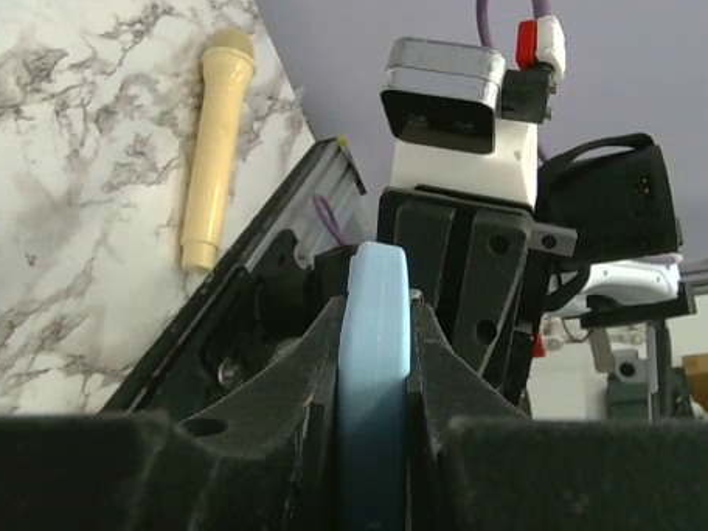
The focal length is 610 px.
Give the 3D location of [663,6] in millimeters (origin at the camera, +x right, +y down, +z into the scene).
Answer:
(324, -271, 597)

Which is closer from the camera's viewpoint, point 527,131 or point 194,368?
point 527,131

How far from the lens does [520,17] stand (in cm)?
64.8

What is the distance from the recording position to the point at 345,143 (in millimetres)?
826

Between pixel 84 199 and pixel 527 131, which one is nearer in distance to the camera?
pixel 527 131

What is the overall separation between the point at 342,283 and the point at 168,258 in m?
0.142

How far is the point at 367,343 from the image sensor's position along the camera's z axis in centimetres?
10.3

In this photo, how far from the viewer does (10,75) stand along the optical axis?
39.9cm

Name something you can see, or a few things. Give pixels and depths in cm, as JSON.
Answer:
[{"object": "phone case", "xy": [374, 359], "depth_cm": 10.0}]

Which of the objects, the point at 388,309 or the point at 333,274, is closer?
the point at 388,309

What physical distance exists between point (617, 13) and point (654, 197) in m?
0.434

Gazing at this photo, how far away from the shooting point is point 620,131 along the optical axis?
0.696 m

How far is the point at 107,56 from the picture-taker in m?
0.475

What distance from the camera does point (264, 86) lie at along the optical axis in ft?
2.216

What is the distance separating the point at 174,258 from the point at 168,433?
48.9cm

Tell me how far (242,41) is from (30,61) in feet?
0.674

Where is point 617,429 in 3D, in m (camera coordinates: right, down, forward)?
(0.015, 0.009, 0.033)

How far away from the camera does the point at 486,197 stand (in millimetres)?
239
